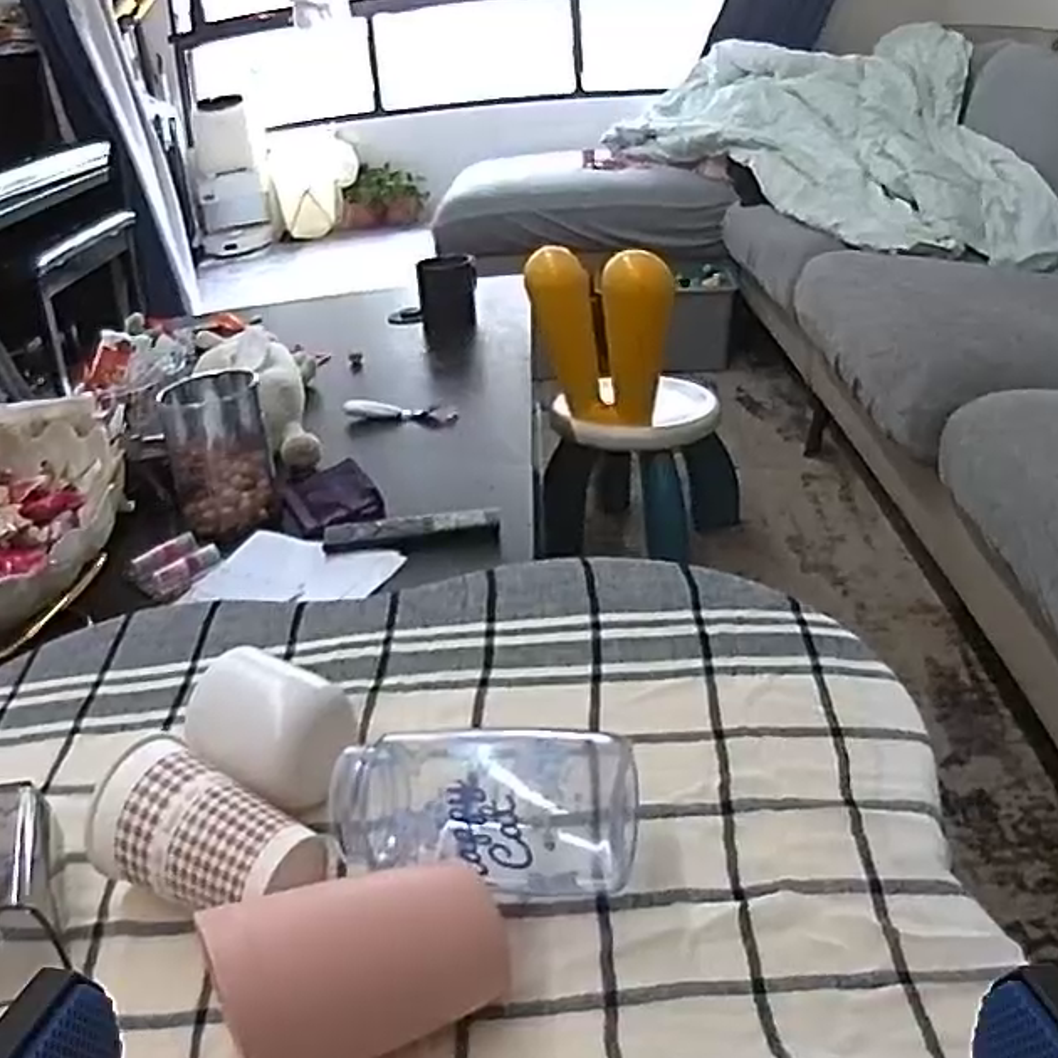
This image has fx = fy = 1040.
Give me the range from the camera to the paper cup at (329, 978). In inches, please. 13.6
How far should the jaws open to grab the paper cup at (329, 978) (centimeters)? 6.7
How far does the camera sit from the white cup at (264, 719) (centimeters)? 47.3
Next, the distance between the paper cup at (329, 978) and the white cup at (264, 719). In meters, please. 0.164
